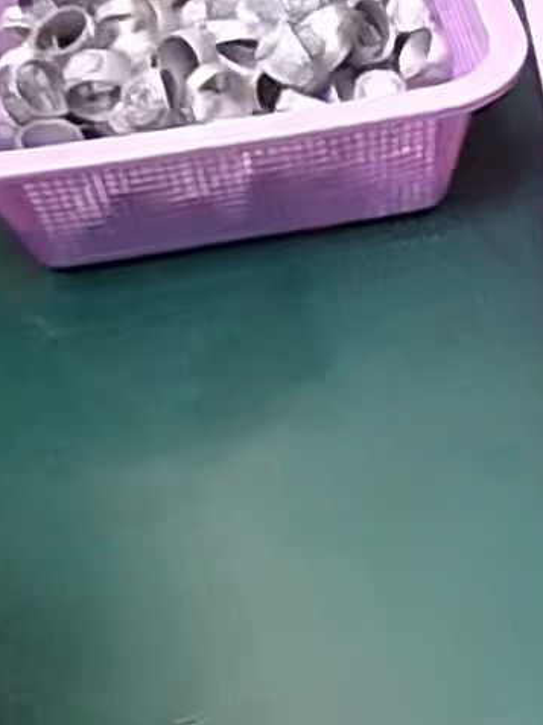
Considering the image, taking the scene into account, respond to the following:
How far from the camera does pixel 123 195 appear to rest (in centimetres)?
42.2

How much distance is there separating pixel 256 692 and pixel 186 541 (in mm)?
58

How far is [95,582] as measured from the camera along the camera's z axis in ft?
1.240

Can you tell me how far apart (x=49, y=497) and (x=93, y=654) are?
6.5 cm

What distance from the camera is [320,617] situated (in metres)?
0.360

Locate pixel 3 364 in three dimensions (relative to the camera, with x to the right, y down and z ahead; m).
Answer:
(-0.099, 0.000, 0.447)

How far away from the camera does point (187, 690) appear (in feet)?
1.147

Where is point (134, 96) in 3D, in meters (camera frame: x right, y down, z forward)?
(-0.050, -0.098, 0.430)

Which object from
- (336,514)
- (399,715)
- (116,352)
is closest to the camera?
(399,715)

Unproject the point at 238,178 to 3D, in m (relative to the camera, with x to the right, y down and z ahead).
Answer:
(-0.012, -0.066, 0.420)

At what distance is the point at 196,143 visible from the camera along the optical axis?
0.388m

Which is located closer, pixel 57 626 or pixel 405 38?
pixel 57 626

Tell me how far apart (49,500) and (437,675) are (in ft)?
0.475

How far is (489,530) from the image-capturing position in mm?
370

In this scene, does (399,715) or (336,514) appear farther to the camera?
(336,514)

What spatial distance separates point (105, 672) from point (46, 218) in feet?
0.545

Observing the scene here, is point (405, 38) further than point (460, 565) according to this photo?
Yes

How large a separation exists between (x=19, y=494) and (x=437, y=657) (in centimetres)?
15.3

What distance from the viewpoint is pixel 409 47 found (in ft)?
1.522

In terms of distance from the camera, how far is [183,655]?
0.357 meters

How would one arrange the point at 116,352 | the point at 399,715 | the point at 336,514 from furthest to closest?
the point at 116,352 > the point at 336,514 > the point at 399,715

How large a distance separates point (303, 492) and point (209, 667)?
6.7 centimetres

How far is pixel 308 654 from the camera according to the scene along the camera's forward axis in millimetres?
353
